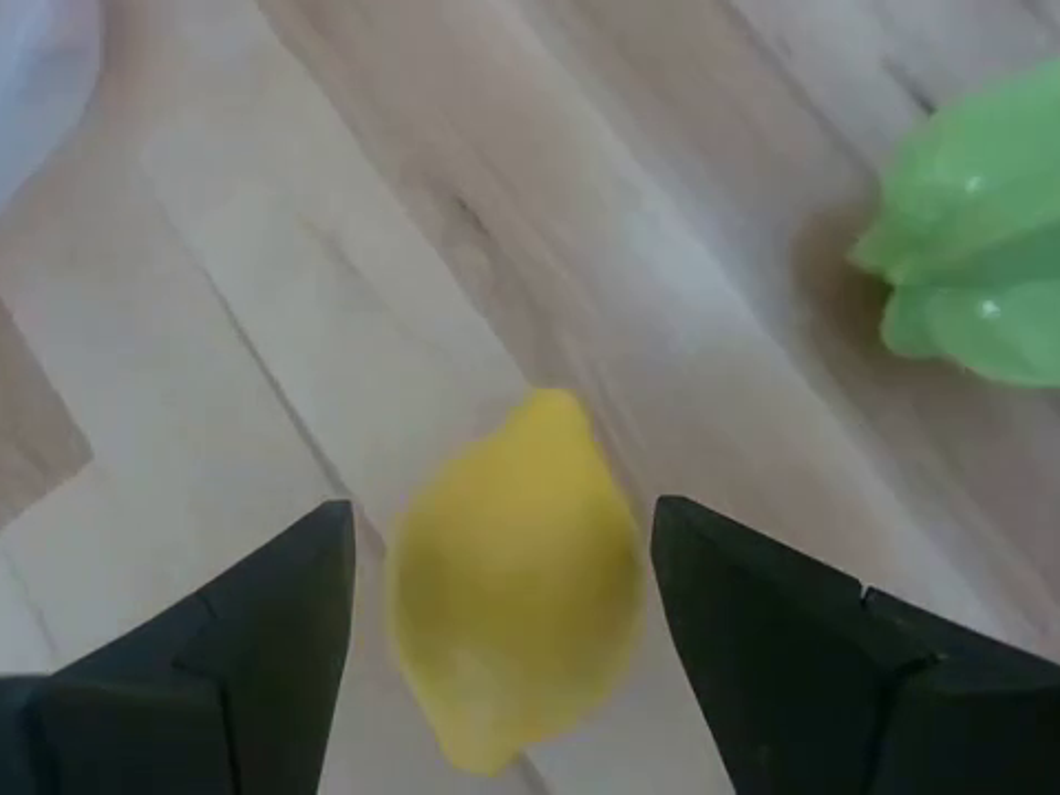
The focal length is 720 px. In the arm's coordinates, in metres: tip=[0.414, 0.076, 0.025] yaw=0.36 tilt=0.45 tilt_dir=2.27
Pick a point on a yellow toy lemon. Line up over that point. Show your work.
Yellow toy lemon: pixel (515, 579)
Where the gripper would land: (510, 520)
Offset right in the picture ≈ 0.001 m
Offset up in the picture ≈ -0.009 m
Picture right, in the arm's axes = (cos(yaw), sin(yaw)) = (cos(0.36), sin(0.36)) = (0.936, 0.352)
Picture up, in the arm's axes = (-sin(yaw), cos(yaw)) = (-0.352, 0.936)
Move = offset right × picture right + offset up × picture up = 0.001 × (0.936, 0.352) + (-0.009) × (-0.352, 0.936) = (0.004, -0.008) m
Goal = tip + move = (0.414, 0.076) + (0.004, -0.008) = (0.418, 0.068) m
Length of the move = √(0.004² + (-0.008)²) = 0.009 m
Lined up to begin with (within 0.02 m)? 0.009 < 0.02, so yes
